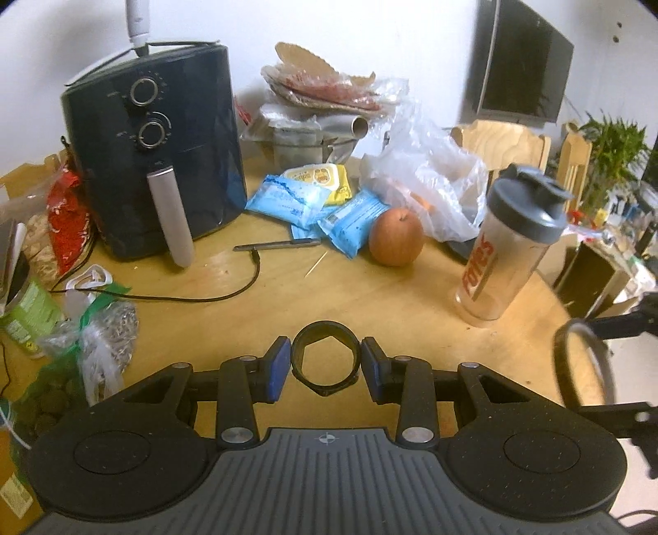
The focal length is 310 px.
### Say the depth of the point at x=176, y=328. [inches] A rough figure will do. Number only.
10

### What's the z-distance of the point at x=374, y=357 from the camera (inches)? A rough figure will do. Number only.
5

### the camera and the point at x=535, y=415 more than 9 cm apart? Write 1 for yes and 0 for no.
0

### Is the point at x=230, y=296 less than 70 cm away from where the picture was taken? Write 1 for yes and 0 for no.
1

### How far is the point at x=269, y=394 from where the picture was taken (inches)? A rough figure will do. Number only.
4

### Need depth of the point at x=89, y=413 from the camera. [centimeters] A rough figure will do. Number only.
6

